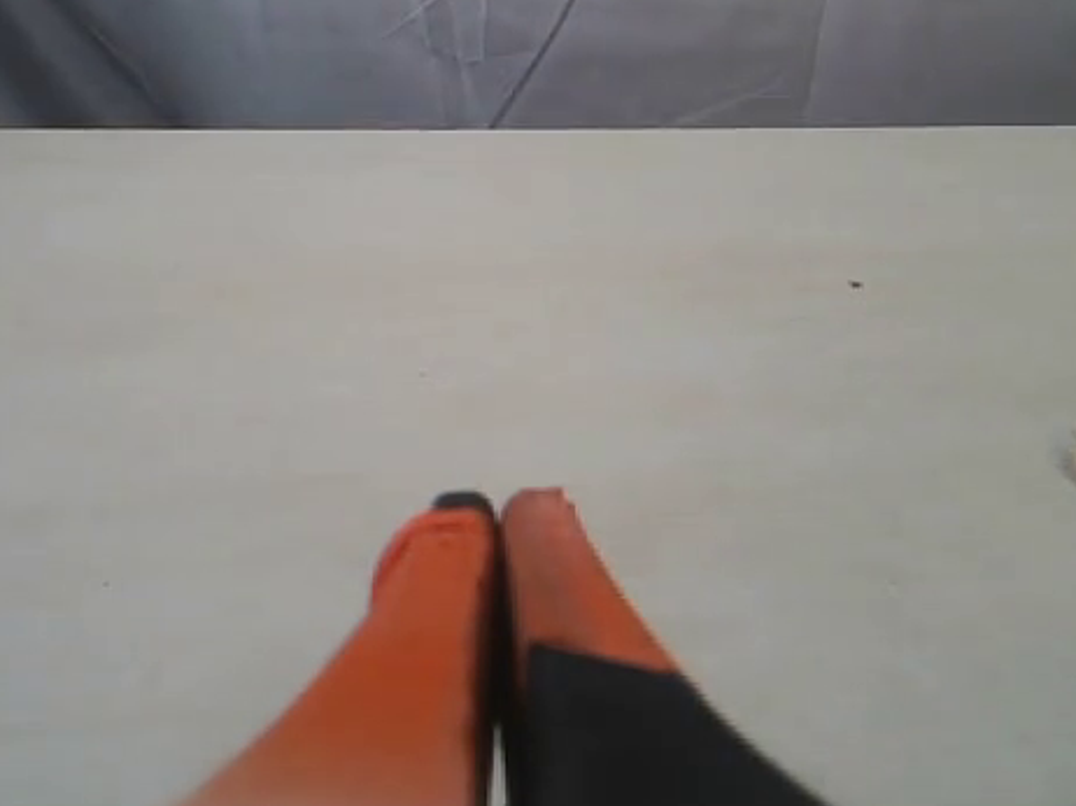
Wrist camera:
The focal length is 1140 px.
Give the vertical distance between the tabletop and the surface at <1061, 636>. 0.0 centimeters.
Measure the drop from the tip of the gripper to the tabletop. 18.6 centimeters.
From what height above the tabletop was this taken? 27.3 centimeters.
